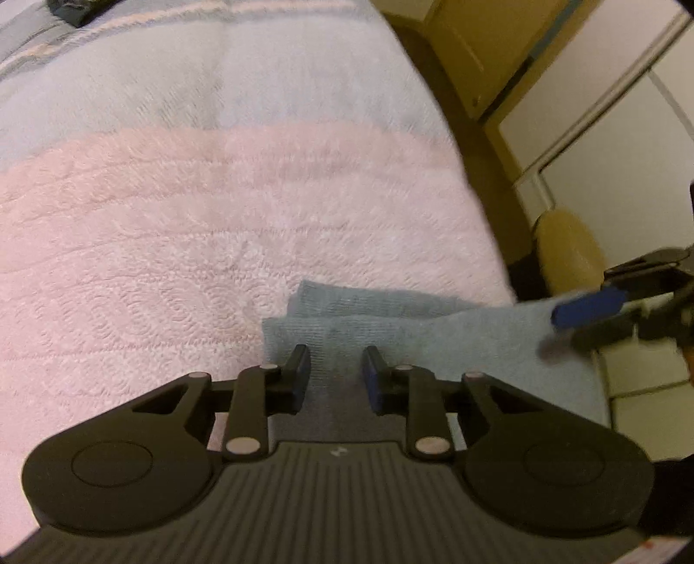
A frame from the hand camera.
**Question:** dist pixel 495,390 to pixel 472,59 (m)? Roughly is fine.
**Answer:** 1.80 m

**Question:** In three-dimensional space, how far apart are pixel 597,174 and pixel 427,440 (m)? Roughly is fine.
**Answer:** 1.30 m

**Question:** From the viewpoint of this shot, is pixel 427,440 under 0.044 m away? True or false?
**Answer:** false

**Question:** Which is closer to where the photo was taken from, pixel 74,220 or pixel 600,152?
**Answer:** pixel 74,220

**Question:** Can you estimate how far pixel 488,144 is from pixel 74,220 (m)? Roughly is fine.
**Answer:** 1.63 m

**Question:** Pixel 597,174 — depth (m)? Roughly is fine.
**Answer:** 0.87 m

